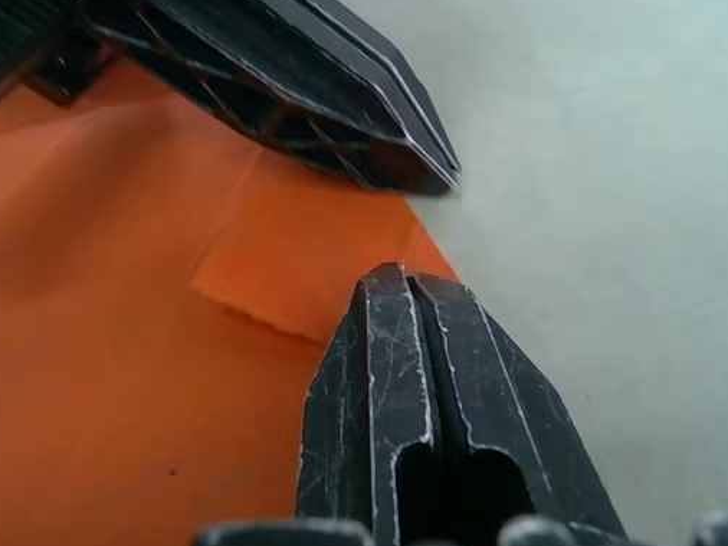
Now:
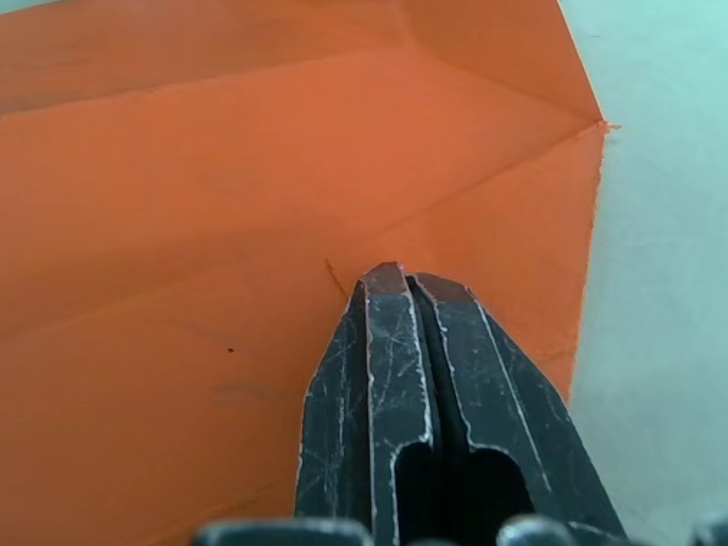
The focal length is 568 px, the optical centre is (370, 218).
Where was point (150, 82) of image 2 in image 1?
[118, 268]
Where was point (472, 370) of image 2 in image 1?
on the gripper
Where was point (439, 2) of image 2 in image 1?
hidden
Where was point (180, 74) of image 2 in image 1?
[150, 249]
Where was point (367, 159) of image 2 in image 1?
hidden
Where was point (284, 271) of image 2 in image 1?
hidden
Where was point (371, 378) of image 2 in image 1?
on the gripper
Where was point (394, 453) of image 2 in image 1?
on the gripper
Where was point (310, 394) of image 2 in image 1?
on the gripper
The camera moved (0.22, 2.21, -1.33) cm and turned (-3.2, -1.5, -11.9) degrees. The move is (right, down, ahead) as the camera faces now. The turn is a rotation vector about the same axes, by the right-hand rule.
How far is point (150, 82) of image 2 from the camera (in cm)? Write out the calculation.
In image 1: (118, 268)
Lens distortion: small
Without the rotation = (118, 268) rotated by (3.2, 1.5, 11.9) degrees = (134, 185)
Parallax in y = 185 - 82 = 103 px
Pixels from centre = 185 - 218 = -33 px
Depth = (focal length × move down - pixels from centre × move ahead) / parallax = (568 × 2.21 - (-33) × (-1.33)) / 103 = (1255.28 - 43.89) / 103 = 1211.39 / 103 = 11.8 cm
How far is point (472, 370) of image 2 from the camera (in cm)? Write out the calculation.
In image 1: it moves with the camera, so can't triangulate
Estimated depth ≈ 6.6 cm
